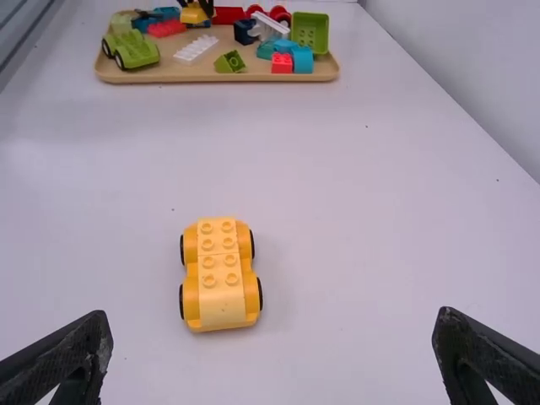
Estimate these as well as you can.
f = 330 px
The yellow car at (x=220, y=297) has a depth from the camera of 23 centimetres.
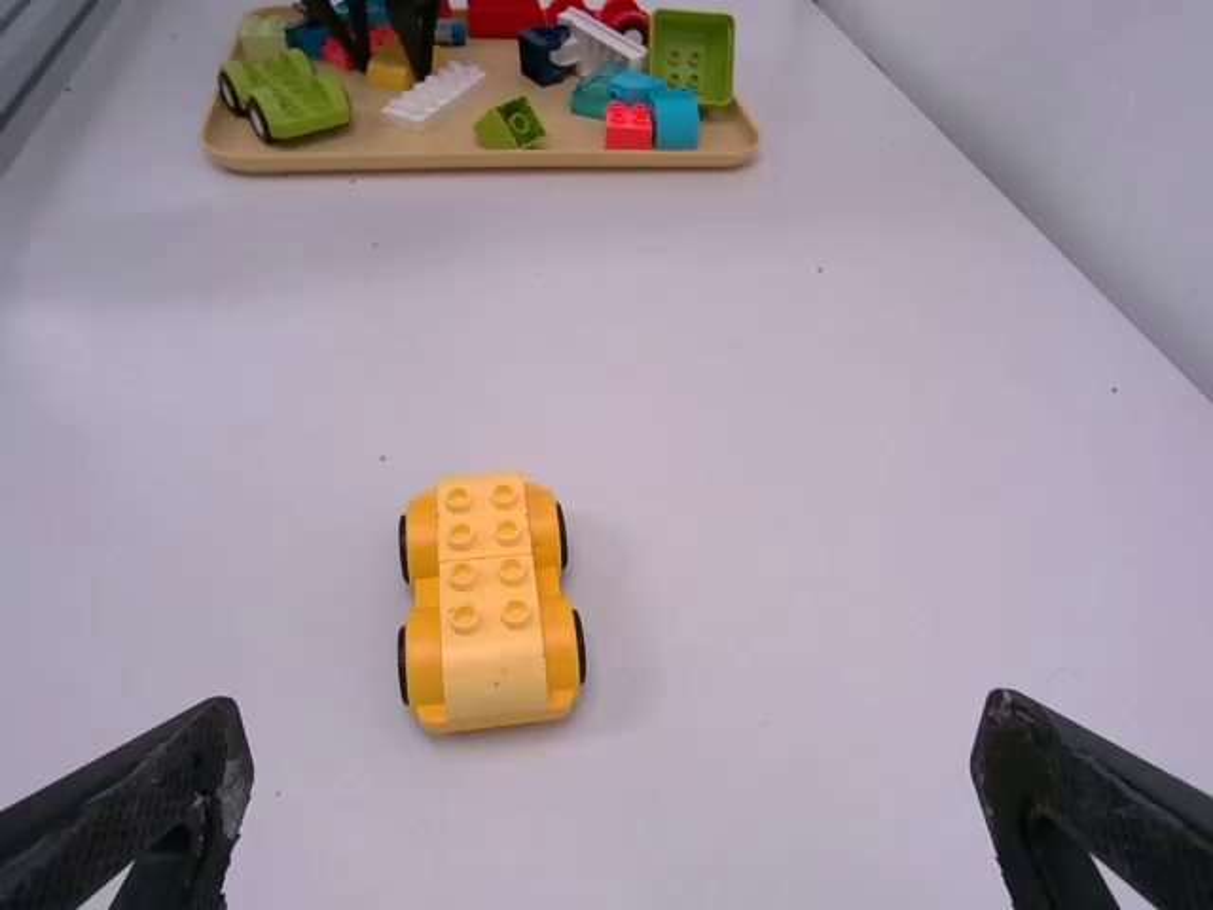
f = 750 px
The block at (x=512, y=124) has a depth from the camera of 49 centimetres.
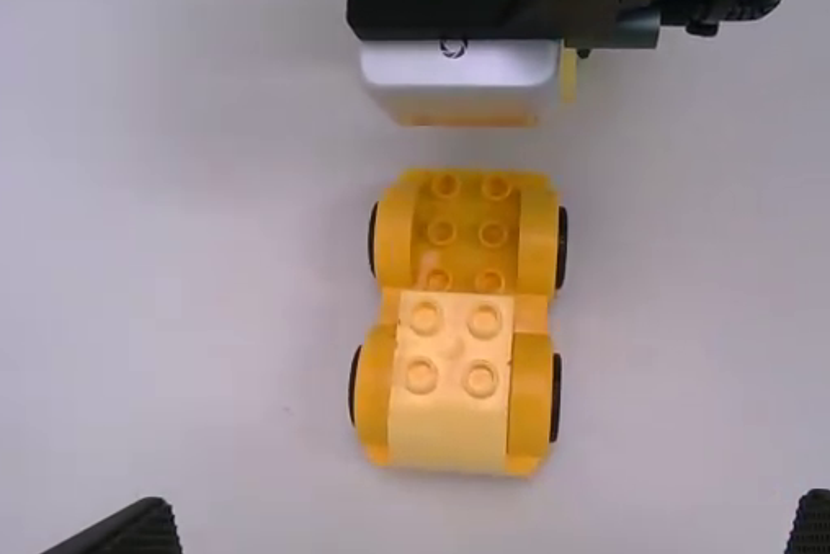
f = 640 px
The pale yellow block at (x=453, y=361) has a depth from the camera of 17 centimetres.
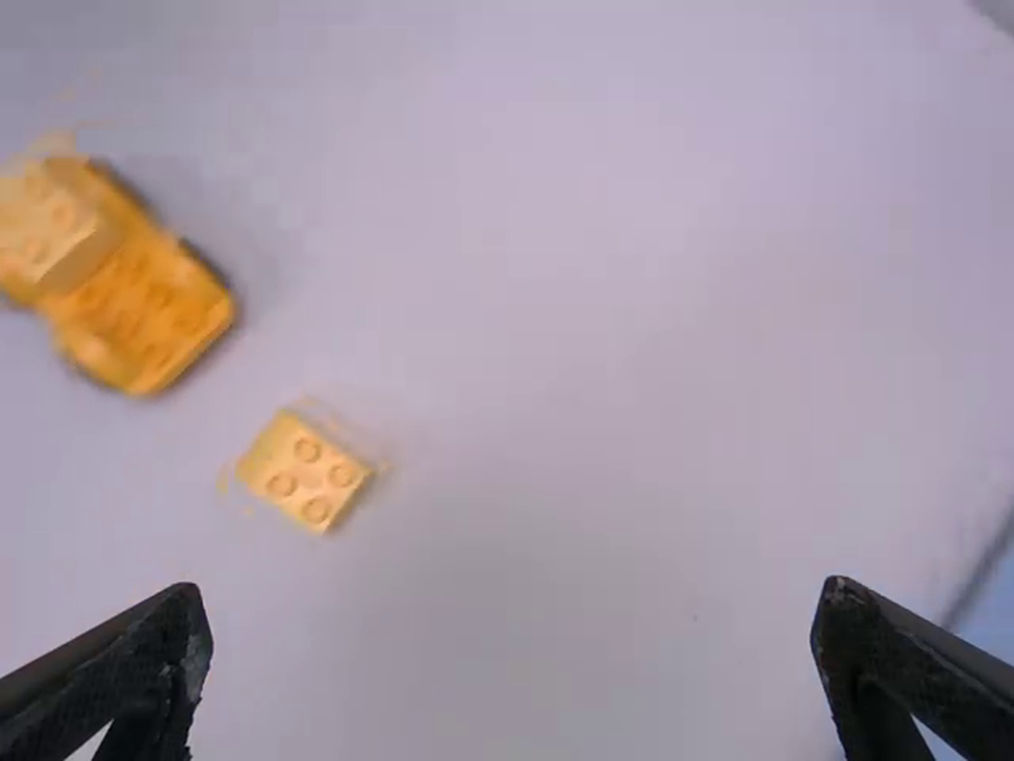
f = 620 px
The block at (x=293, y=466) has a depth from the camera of 23 centimetres.
